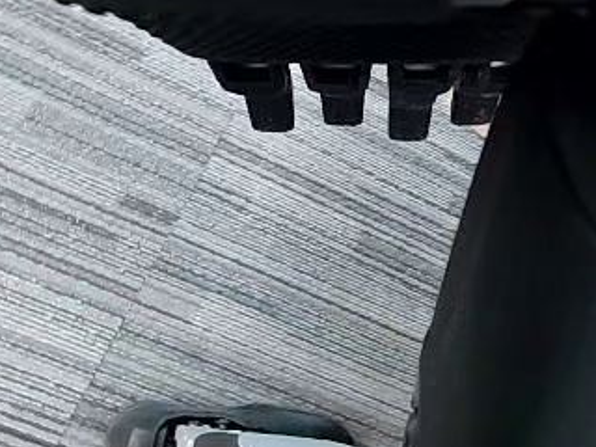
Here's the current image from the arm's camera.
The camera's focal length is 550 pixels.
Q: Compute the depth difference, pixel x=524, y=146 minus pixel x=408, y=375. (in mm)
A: -461
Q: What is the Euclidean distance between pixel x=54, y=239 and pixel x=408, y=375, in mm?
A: 329
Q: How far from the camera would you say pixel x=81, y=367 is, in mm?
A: 478
